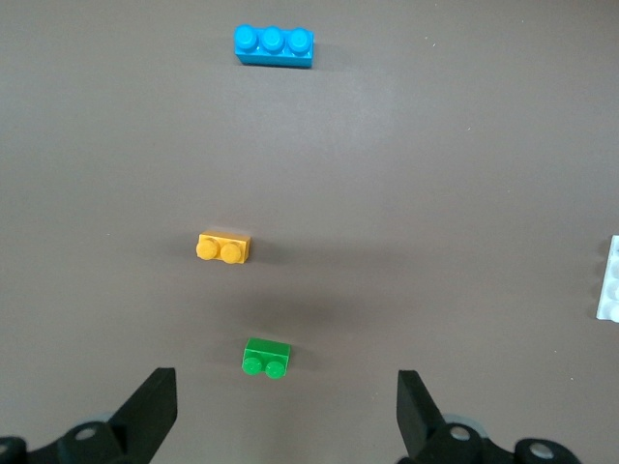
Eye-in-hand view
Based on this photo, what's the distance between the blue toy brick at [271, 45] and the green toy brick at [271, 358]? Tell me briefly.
roughly 40.4 centimetres
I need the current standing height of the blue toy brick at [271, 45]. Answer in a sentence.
It's 5.5 centimetres tall.
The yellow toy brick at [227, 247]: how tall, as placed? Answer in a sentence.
It's 5.3 centimetres tall.
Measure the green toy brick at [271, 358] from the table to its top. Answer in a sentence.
It stands 5.4 centimetres high.
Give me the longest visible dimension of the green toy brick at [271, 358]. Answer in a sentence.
I'd put the green toy brick at [271, 358] at 6.2 centimetres.
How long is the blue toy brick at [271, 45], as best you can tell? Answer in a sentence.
I'd guess 9.2 centimetres.
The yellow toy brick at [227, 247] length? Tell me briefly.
around 6.4 centimetres
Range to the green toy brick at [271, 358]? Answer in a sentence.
The camera is 52.5 centimetres from the green toy brick at [271, 358].
